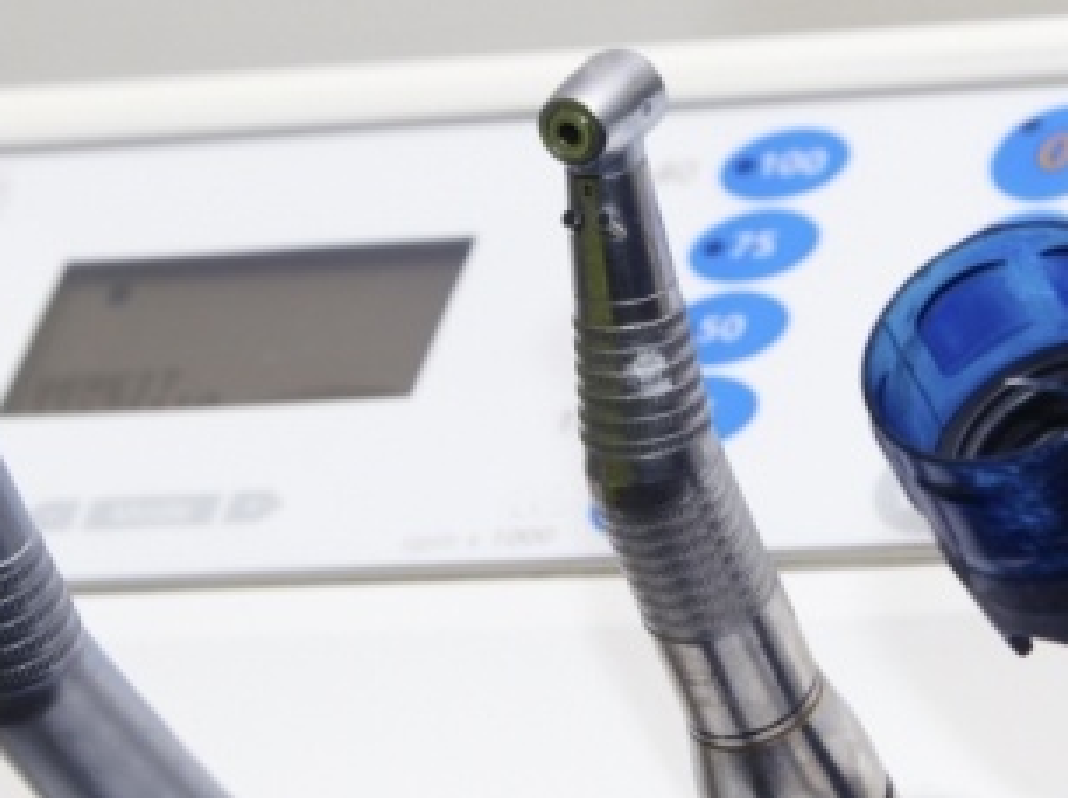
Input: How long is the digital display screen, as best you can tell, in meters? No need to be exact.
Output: It's about 0.07 m long.
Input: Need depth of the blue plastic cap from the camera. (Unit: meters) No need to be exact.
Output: The blue plastic cap sits about 0.52 m away.
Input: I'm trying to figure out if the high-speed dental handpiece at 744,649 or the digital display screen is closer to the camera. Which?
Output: The high-speed dental handpiece is closer to the camera.
